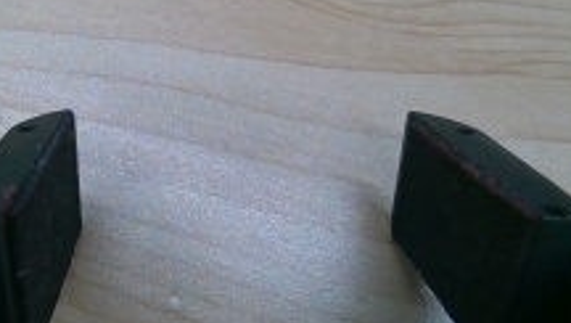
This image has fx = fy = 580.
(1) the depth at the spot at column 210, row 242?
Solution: 11.1cm
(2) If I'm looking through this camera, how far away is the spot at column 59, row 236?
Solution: 8.1cm
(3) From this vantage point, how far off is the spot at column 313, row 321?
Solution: 10.7cm
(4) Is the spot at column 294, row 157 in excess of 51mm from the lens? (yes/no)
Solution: yes
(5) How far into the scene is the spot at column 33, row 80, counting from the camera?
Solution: 11.9cm
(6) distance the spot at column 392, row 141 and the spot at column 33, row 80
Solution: 7.9cm
